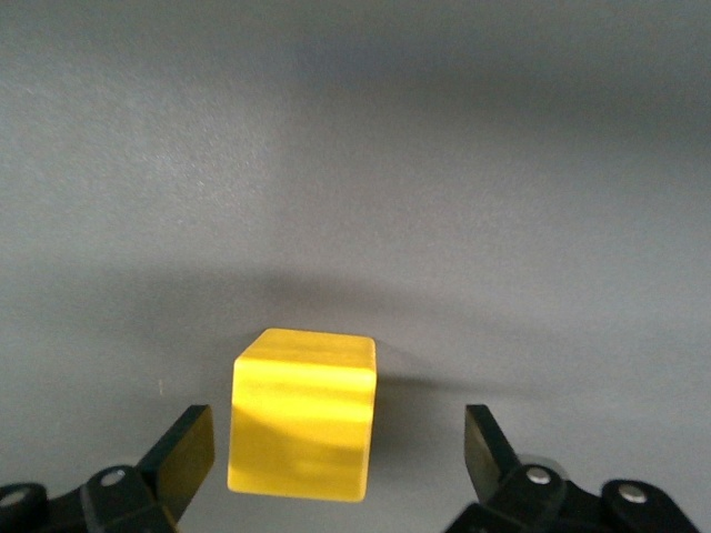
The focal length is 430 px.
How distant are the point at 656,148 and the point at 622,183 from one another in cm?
2.1

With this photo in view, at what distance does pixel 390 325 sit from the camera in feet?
0.63

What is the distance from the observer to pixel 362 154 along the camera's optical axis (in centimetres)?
18.7

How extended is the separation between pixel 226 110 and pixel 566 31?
0.493ft

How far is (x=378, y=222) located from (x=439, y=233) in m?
0.03

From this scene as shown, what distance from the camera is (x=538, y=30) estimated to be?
18.3cm

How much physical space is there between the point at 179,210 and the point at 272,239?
0.04m

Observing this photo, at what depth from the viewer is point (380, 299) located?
0.631 feet

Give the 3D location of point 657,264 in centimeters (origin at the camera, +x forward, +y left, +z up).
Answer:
(19.0, -13.3, 0.2)

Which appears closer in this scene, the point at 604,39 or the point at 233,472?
the point at 233,472

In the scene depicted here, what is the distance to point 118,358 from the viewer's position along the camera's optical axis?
19.6 centimetres

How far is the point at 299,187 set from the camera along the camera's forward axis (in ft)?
0.62

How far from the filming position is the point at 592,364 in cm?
19.4

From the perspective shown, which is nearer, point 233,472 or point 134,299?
point 233,472

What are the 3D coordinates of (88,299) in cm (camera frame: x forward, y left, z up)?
(19.4, 12.3, -1.4)

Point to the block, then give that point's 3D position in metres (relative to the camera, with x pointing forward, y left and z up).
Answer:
[301,413], at (0.146, 0.019, -0.049)

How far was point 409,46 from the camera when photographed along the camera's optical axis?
184 mm
